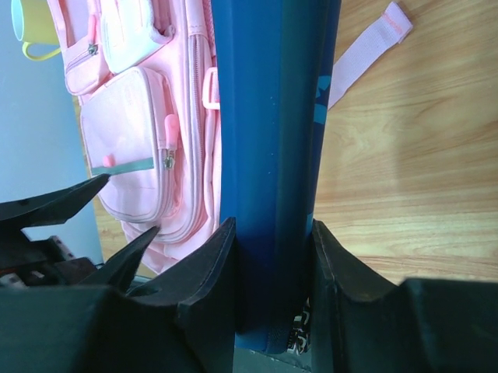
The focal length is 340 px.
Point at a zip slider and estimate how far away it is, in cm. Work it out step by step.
Position in the image: (173, 127)
Opposite edges: (171, 114), (171, 168)
Size in pixels = 168 - 114 = 54 px
True size ≈ 4.6 cm
Distance = focal length · true size / size in pixels = 340 · 4.6 / 54 = 29.0 cm
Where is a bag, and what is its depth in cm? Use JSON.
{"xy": [74, 29], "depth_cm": 42.2}
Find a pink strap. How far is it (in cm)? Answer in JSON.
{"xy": [387, 30], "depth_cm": 25.3}
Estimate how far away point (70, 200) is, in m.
0.335
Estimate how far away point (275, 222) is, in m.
0.105
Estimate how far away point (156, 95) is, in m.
0.283
